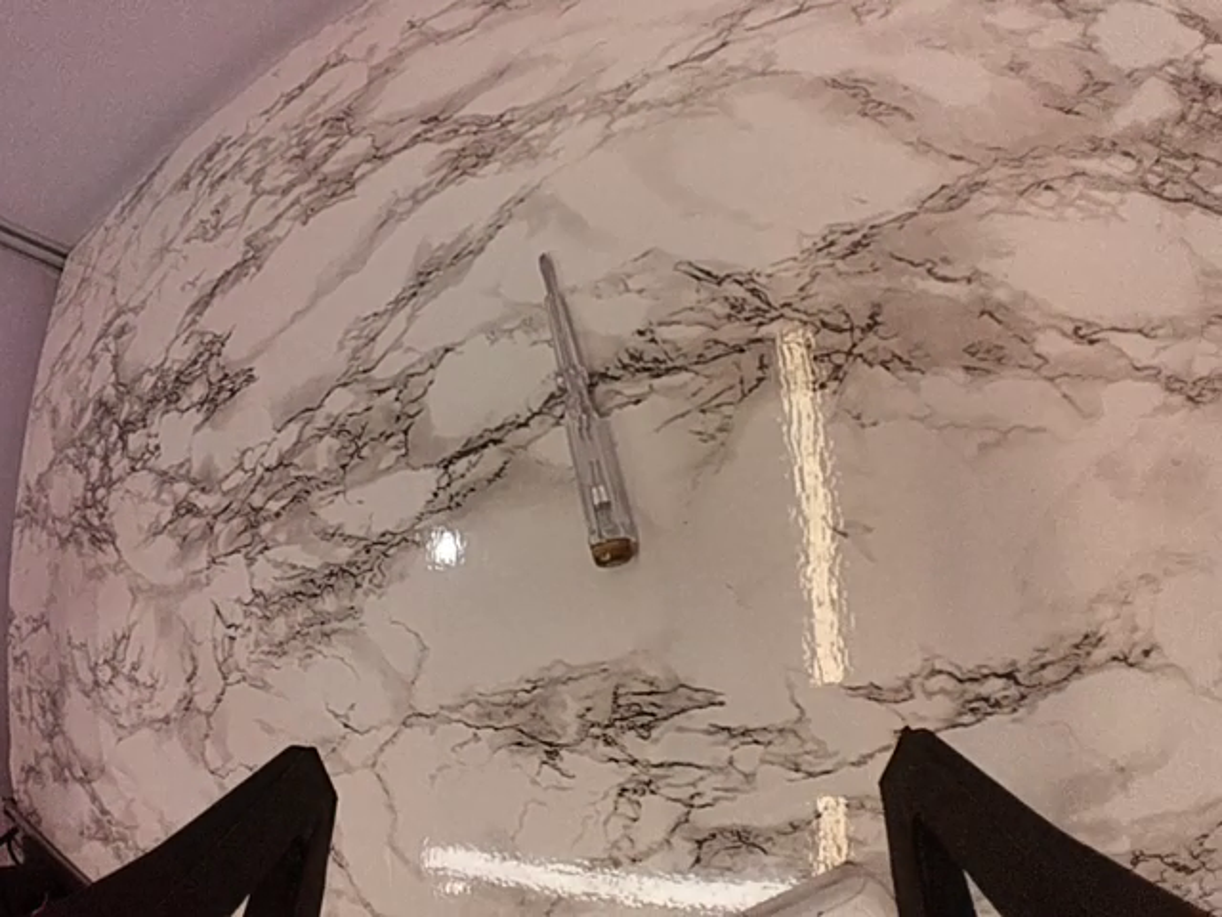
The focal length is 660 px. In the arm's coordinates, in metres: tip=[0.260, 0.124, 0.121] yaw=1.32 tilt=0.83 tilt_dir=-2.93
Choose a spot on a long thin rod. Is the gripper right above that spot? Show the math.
Long thin rod: at (583, 430)
Spot straight below the gripper: (761, 699)
Gap right in the picture ≈ -0.058 m
Gap up in the picture ≈ 0.093 m
Picture right, in the arm's axes = (cos(yaw), sin(yaw)) = (cos(1.32), sin(1.32)) = (0.248, 0.969)
Picture up, in the arm's axes = (-sin(yaw), cos(yaw)) = (-0.969, 0.248)
Move = gap right × picture right + gap up × picture up = -0.058 × (0.248, 0.969) + 0.093 × (-0.969, 0.248) = (-0.105, -0.033) m
Goal = tip + move = (0.260, 0.124) + (-0.105, -0.033) = (0.155, 0.091) m
Length of the move = √((-0.105)² + (-0.033)²) = 0.110 m
Lined up (within 0.02 m)? 0.110 ≥ 0.02, so no
